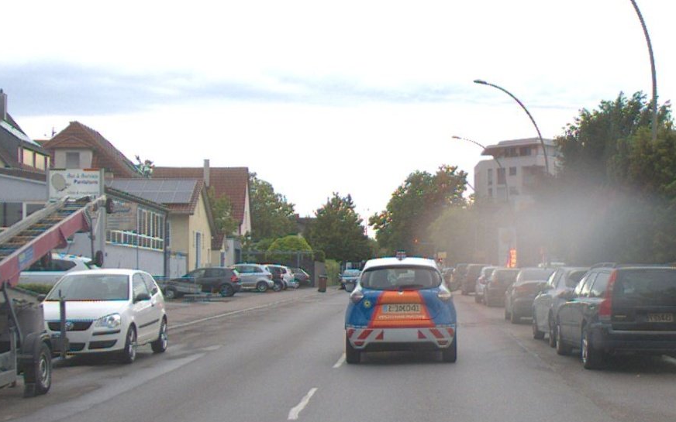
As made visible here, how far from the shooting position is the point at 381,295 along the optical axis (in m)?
18.2

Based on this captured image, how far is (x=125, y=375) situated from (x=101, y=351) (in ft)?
8.43

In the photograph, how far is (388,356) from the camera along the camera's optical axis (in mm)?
18245

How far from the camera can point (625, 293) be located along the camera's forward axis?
1719 centimetres

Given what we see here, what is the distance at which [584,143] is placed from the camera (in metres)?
45.3

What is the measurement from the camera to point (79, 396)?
51.5 feet

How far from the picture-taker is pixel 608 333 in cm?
1707

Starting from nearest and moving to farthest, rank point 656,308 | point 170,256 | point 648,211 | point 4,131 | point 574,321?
point 656,308 < point 574,321 < point 648,211 < point 170,256 < point 4,131

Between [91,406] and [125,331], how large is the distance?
20.7 feet

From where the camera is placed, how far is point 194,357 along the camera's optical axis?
69.7 ft

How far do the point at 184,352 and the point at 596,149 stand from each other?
2617 centimetres

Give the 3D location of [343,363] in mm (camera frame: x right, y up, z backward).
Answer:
(79, -2154, -18480)

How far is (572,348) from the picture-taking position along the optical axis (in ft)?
67.2

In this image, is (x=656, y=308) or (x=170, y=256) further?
(x=170, y=256)

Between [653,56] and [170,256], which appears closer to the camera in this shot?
[653,56]

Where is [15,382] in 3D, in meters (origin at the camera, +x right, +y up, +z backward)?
(-3.74, -1.91, -14.97)

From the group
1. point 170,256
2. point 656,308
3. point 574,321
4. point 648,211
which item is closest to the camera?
point 656,308

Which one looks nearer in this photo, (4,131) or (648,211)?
(648,211)

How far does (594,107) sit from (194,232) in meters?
34.4

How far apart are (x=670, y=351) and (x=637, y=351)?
0.72 meters

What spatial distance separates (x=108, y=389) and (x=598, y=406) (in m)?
6.59

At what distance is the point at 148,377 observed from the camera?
17.6m

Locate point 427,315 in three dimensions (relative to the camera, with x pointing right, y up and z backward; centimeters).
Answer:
(130, -146, -1821)
